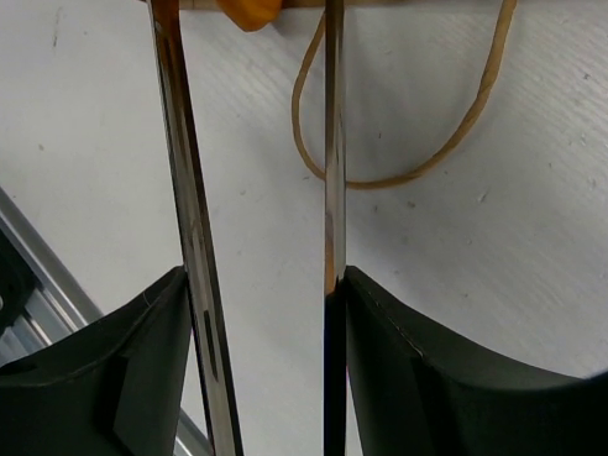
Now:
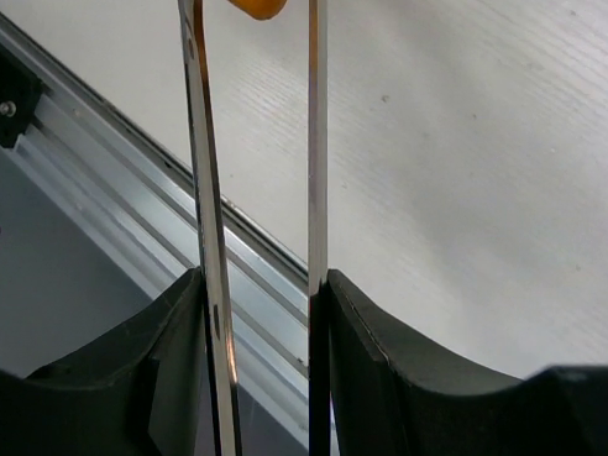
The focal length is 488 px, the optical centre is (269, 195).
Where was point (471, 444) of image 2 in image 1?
on the gripper
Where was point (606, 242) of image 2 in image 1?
out of view
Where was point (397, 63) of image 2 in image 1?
hidden
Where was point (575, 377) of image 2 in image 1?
on the gripper
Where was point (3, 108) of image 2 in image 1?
out of view
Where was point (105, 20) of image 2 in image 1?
[114, 238]
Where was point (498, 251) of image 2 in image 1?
out of view
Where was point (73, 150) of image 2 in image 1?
hidden
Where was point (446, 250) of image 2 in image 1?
out of view
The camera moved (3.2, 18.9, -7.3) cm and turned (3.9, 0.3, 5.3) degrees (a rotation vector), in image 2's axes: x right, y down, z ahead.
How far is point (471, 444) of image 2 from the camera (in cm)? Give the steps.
In image 1: it moves with the camera, so can't triangulate
Estimated depth ≈ 4.9 cm
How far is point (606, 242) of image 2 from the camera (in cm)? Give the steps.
In image 1: out of view, so can't triangulate
Estimated depth ≈ 24.4 cm
